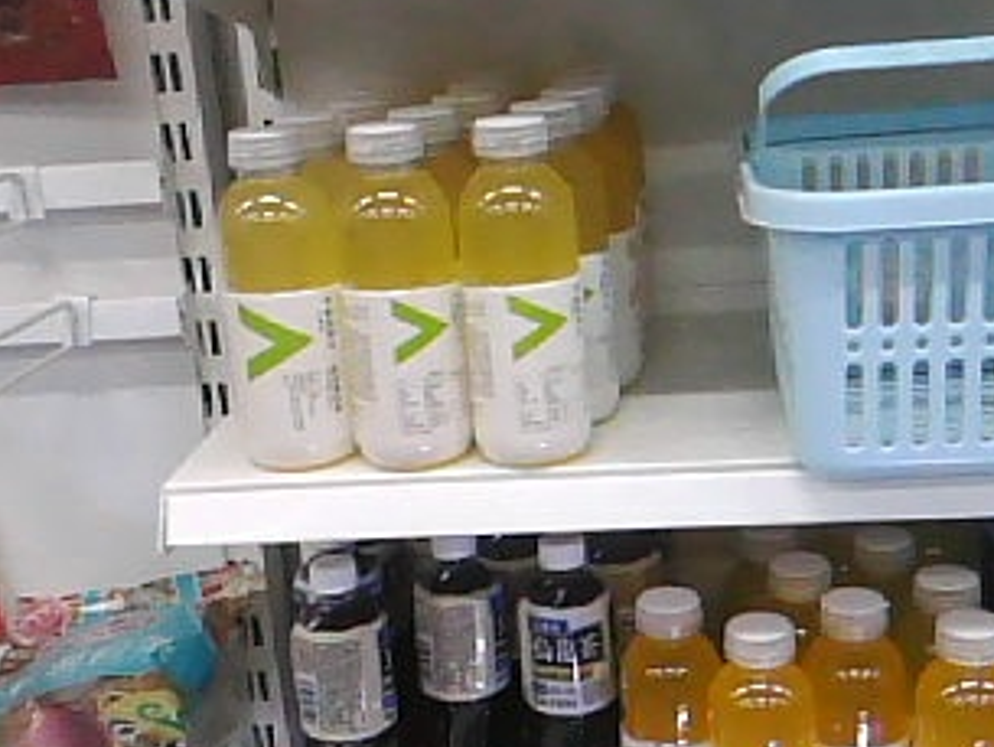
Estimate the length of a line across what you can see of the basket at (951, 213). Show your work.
Physical size ≈ 21.1 cm
Edge pixels: (938, 39), (971, 472)
Size in the image = sqrt((971 - 938)^2 + (472 - 39)^2) = 434 px
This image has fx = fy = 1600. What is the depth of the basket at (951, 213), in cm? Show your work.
Depth = focal length * physical size / size in the image = 1600 * 21.1 / 434 = 77.8 cm
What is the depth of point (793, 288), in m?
0.782
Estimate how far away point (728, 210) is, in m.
1.153
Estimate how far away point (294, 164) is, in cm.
86.0
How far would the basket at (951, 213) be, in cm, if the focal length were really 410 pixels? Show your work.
Depth = focal length * physical size / size in the image = 410 * 21.1 / 434 = 19.9 cm
